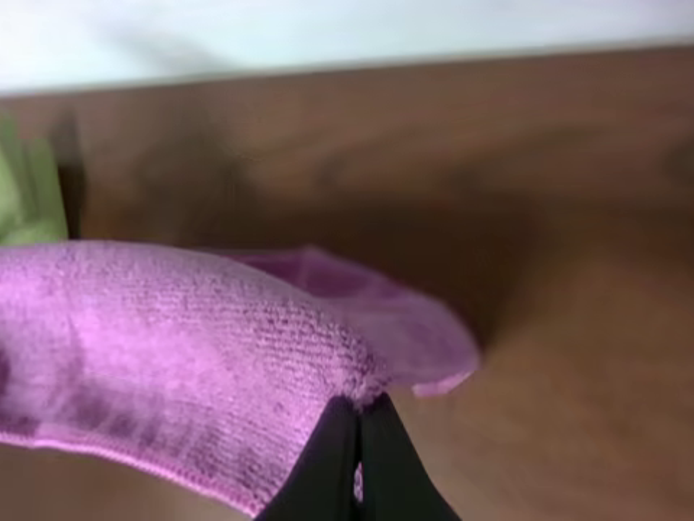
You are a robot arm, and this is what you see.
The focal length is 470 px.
Input: How far does the camera sit from the surface at (139, 196)?
Output: Around 44.1 centimetres.
Input: Can you estimate how far the surface at (560, 70) is from the surface at (139, 196)?
Output: Looks like 37.2 centimetres.
Input: Give the 3D distance separating the surface at (589, 285) and the surface at (294, 335).
Output: Best guess: 22.8 centimetres.
Input: Which is the far one, the surface at (334, 93) or the surface at (31, 157)?
Output: The more distant is the surface at (31, 157).
Input: Please tell me whether the surface at (589, 285) or the surface at (294, 335) is farther from the camera.
Output: The surface at (589, 285) is further away.
Input: Which is the more faraway one, the surface at (560, 70) or the surface at (168, 68)?
Output: The surface at (168, 68) is the more distant one.
